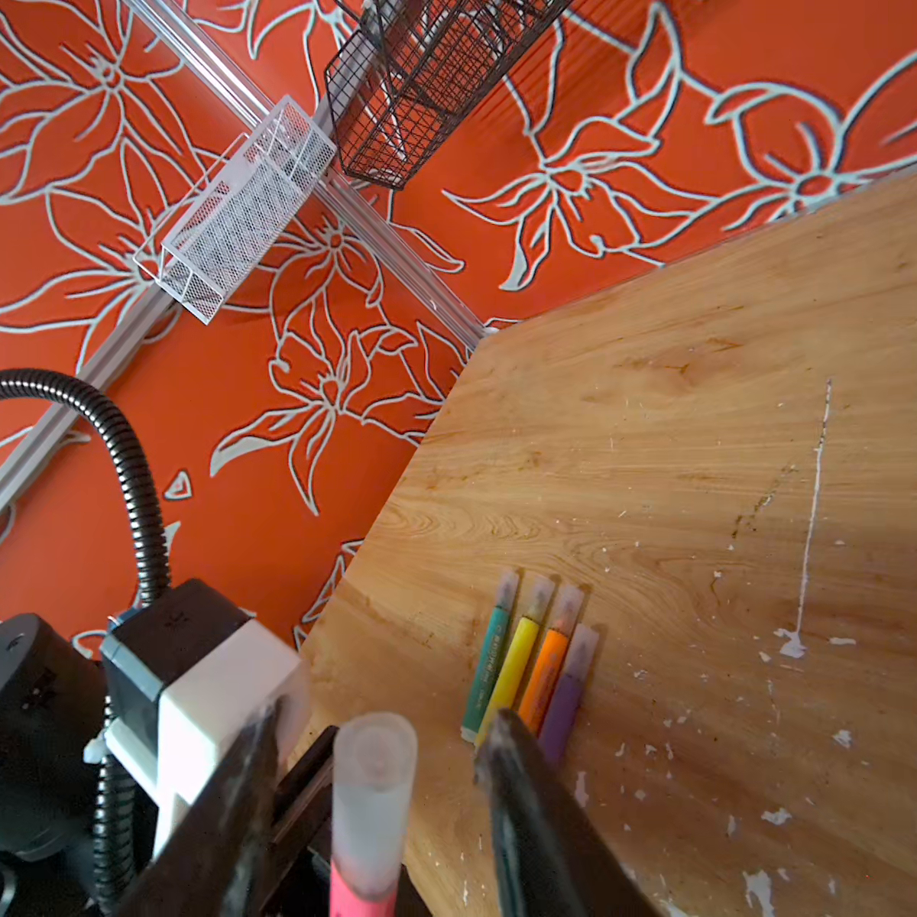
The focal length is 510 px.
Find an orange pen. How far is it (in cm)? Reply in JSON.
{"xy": [569, 603], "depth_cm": 38.4}
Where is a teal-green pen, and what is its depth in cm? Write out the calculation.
Position in the image: (487, 670)
Opposite edges: (469, 741), (512, 570)
Apparent size = √((512 - 469)² + (741 - 570)²) = 176 px
Physical size ≈ 13.6 cm
Depth = focal length × physical size / apparent size = 510 × 13.6 / 176 = 39.4 cm
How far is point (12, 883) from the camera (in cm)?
20.2
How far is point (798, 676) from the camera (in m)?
0.256
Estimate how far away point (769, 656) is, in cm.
27.1
